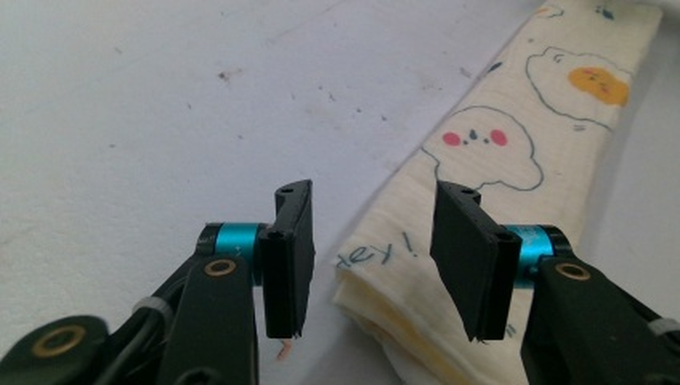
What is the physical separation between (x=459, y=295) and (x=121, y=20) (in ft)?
0.75

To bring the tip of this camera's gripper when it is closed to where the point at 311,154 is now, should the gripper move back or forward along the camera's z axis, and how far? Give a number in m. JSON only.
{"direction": "forward", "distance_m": 0.053}

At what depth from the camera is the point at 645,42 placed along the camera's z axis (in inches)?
9.20

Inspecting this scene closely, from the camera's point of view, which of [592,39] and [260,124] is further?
[592,39]

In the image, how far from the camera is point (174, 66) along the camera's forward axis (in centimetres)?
18.4

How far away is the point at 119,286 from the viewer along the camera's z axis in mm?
122

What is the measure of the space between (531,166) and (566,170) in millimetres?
18

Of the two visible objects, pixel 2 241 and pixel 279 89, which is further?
pixel 279 89

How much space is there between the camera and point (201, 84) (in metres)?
0.18

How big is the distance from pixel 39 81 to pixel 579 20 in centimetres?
31.9

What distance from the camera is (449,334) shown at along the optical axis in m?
0.11

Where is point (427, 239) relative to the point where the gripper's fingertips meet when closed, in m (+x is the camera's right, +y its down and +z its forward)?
(0.023, 0.010, 0.016)

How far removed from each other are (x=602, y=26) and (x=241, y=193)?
0.26m

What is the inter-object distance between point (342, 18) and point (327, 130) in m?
0.10

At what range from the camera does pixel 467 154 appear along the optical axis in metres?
0.15

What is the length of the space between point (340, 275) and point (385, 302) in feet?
0.06

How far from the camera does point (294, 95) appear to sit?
0.611 ft

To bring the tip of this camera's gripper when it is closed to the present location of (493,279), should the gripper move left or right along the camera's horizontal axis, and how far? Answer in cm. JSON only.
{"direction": "right", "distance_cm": 2.2}

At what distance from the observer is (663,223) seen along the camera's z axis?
0.588ft

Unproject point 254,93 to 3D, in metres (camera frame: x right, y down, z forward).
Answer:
(-0.045, -0.052, 0.183)

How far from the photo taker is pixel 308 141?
0.560ft

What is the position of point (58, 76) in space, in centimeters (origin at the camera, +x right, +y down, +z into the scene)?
(-13.8, -5.7, 16.9)

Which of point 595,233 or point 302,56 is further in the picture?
point 302,56

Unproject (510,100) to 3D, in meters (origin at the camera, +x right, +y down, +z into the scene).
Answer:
(0.086, -0.047, 0.176)

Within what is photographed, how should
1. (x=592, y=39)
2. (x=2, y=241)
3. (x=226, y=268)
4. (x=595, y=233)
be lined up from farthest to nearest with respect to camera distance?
1. (x=592, y=39)
2. (x=595, y=233)
3. (x=2, y=241)
4. (x=226, y=268)

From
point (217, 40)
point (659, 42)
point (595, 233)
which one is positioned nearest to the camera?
point (595, 233)

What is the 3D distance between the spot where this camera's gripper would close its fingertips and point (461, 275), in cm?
3.8
